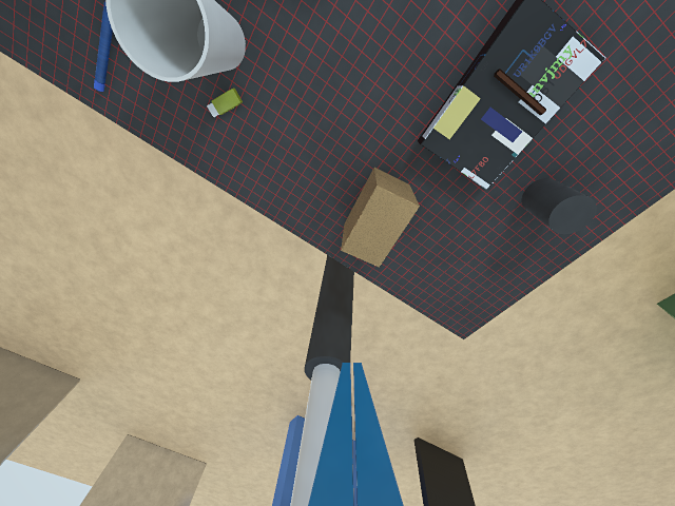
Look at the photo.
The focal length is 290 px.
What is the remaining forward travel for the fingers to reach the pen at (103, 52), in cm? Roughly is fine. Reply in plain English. The forward offset of the pen at (103, 52) from the gripper's fingertips along the approach axis is 31 cm.
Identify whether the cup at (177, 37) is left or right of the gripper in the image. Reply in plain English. Aligning the TCP with the cup at (177, 37) requires a shift to the left.
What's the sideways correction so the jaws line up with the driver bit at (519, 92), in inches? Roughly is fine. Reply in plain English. The off-center distance of the driver bit at (519, 92) from the gripper centerline is 7 in to the right.
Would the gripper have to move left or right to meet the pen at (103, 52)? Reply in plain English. Relative to my fingers, the pen at (103, 52) is on my left.
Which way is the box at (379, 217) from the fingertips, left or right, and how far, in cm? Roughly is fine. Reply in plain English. The left/right gap between the gripper fingers and the box at (379, 217) measures 4 cm to the right.
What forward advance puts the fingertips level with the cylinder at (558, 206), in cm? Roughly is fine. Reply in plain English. Moving straight along its axis, the tool tip reaches the level of the cylinder at (558, 206) after 23 cm.
